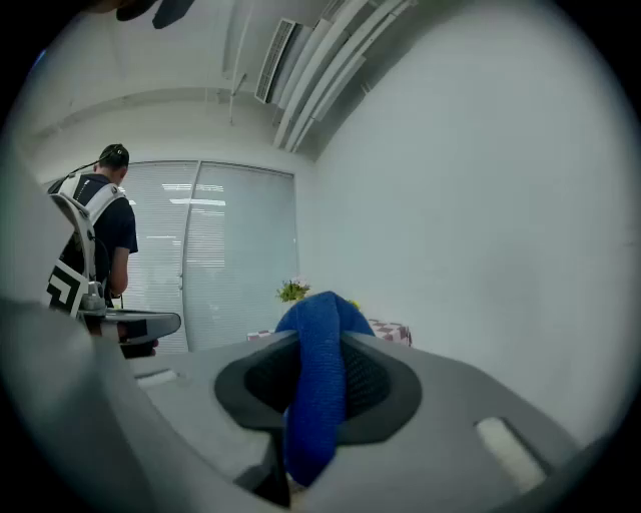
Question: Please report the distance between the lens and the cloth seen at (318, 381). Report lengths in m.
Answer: 0.075 metres

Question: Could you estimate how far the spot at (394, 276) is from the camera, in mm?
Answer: 843 millimetres

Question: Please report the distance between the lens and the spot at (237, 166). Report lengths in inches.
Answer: 44.4 inches

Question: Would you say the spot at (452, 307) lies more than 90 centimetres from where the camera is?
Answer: nope

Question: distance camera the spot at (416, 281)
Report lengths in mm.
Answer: 731 millimetres

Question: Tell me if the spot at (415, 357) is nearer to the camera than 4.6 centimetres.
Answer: nope

